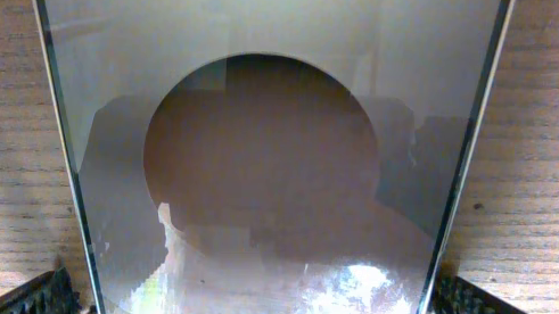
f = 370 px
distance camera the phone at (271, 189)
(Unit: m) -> 0.080 metres
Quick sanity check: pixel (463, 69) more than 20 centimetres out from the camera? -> No
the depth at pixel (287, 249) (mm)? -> 86 millimetres
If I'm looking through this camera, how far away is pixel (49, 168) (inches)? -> 3.2 inches
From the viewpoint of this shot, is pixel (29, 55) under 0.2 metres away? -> Yes
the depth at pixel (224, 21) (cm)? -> 6.6 centimetres
